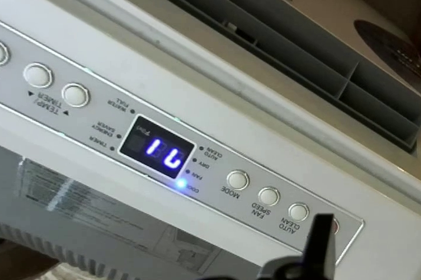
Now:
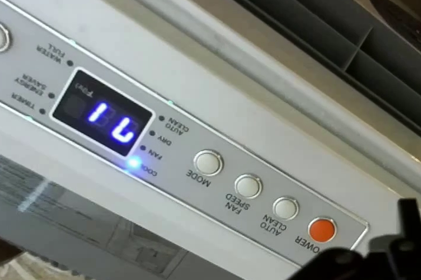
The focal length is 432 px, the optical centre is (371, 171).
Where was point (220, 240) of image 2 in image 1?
[248, 239]
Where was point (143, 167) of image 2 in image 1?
[188, 186]
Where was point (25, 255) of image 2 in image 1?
[60, 266]
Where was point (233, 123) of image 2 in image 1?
[255, 148]
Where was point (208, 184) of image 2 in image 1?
[238, 196]
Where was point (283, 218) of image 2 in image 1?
[297, 220]
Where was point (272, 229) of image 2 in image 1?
[289, 229]
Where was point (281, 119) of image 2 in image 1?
[292, 143]
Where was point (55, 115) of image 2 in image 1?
[121, 150]
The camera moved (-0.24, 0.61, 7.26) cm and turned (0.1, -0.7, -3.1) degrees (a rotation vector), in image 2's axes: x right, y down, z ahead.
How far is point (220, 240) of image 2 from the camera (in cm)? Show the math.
Same point in image 1: (248, 239)
Lens distortion: small
With the camera's turn undone = (248, 239) rotated by (-0.1, 0.7, 3.1) degrees = (250, 233)
Parallax in x = 250 - 220 = 30 px
Pixels from centre = 250 - 371 = -121 px
Depth = (focal length × move right - pixels from centre × move ahead) / parallax = (432 × (-0.24) - (-121) × 7.26) / 30 = (-103.68 - (-878.46)) / 30 = 774.78 / 30 = 25.8 cm
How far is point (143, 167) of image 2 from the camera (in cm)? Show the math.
Same point in image 1: (188, 186)
Lens distortion: small
With the camera's turn undone = (188, 186) rotated by (-0.1, 0.7, 3.1) degrees = (194, 177)
Parallax in x = 194 - 143 = 51 px
Pixels from centre = 194 - 371 = -177 px
Depth = (focal length × move right - pixels from centre × move ahead) / parallax = (432 × (-0.24) - (-177) × 7.26) / 51 = (-103.68 - (-1285.02)) / 51 = 1181.34 / 51 = 23.2 cm
